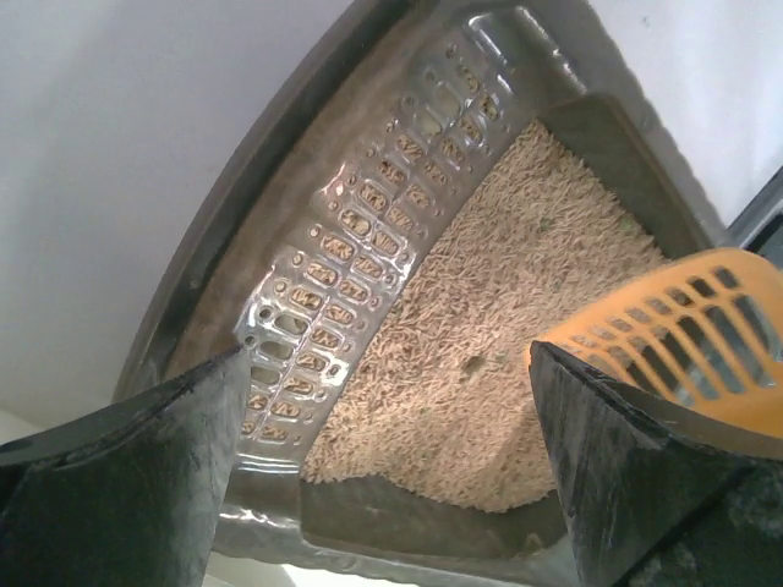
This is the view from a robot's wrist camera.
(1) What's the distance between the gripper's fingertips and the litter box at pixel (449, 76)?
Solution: 9.0cm
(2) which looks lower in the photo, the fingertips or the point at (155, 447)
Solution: the point at (155, 447)
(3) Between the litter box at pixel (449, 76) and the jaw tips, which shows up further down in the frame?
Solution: the jaw tips
